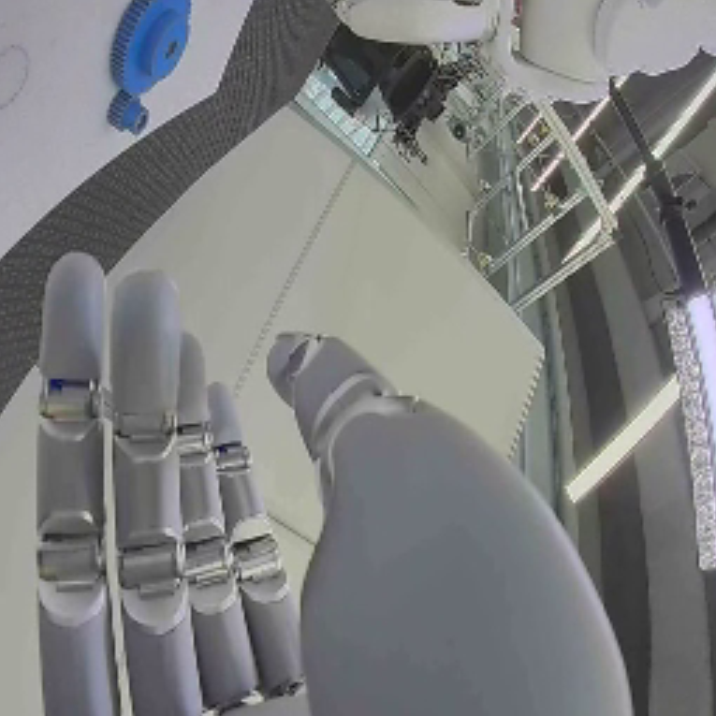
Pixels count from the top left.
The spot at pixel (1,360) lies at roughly 20 centimeters from the camera.
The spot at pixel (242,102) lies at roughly 45 centimeters from the camera.
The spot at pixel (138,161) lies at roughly 28 centimeters from the camera.
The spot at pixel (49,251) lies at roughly 21 centimeters from the camera.
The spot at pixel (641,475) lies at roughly 183 centimeters from the camera.
